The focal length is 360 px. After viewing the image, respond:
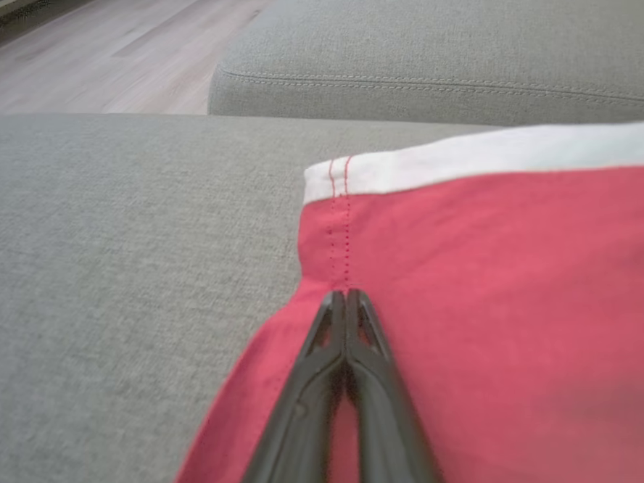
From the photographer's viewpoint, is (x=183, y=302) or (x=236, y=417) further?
(x=183, y=302)

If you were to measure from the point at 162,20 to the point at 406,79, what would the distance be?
1.830 metres

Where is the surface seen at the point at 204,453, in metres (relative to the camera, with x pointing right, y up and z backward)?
(-0.028, -0.050, -0.081)

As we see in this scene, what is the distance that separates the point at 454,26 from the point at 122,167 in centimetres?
33.1

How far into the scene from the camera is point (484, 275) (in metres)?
0.108

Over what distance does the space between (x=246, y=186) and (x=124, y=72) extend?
145.7 centimetres

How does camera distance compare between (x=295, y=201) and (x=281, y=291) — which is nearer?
(x=281, y=291)

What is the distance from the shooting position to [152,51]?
146.7 centimetres

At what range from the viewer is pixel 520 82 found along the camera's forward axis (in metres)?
0.315

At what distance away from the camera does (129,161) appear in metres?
0.198

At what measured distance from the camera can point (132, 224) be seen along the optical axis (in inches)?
6.05

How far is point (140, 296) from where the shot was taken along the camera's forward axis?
0.124 meters

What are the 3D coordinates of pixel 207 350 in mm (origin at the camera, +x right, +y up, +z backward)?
(-34, -33, -106)

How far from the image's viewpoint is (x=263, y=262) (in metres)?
0.130

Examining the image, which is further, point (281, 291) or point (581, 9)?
point (581, 9)

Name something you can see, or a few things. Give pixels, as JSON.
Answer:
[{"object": "folded garment", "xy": [566, 273]}]

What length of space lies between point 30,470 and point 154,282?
62mm

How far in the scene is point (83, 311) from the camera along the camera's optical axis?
0.121 meters
